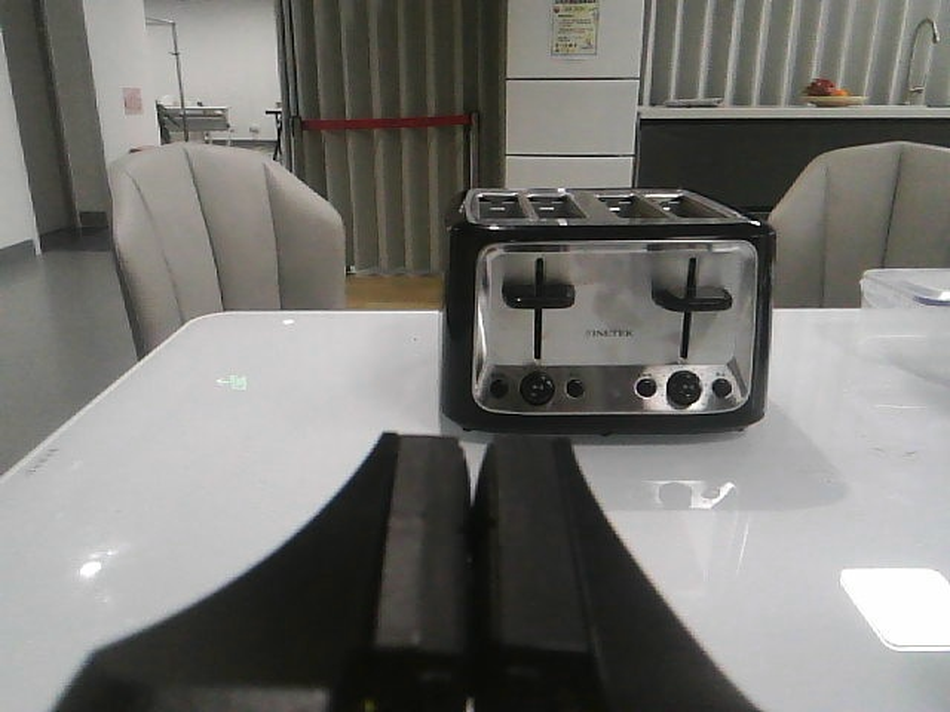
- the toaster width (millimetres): 251
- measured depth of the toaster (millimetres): 561
